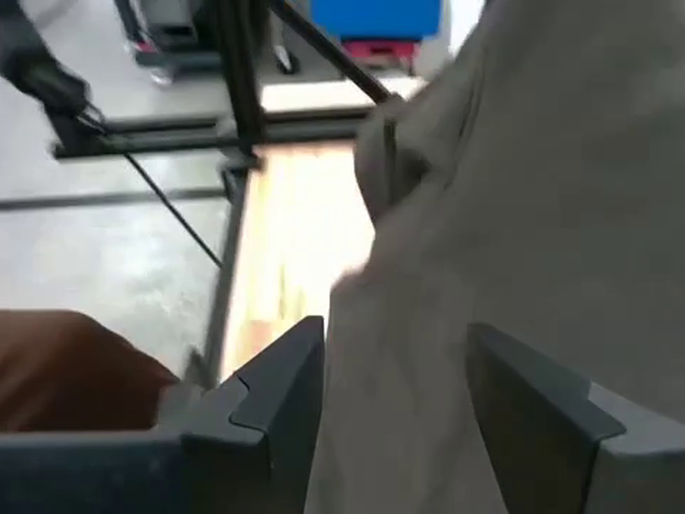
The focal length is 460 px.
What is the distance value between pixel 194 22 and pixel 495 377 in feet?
9.074

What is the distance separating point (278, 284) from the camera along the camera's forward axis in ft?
1.551

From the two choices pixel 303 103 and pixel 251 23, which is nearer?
pixel 251 23

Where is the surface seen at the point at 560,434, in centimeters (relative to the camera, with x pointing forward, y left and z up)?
(6.6, -3.2, -2.6)

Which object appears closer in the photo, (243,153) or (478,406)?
(478,406)

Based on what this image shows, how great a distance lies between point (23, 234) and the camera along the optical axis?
65.28 inches

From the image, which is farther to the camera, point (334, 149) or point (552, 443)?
point (334, 149)

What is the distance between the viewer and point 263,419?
61mm

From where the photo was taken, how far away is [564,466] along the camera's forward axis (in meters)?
0.065

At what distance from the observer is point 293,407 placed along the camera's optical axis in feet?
0.231

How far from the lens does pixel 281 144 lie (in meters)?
0.658

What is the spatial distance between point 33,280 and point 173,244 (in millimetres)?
442

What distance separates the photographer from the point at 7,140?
213.1 centimetres

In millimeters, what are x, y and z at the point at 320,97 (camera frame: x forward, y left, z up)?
(759, 36, 261)

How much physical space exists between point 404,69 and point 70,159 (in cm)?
179.9

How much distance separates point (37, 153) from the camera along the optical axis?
2041 mm

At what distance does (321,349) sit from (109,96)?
2.753 meters

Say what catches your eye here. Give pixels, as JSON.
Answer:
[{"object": "olive fabric", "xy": [567, 214]}]
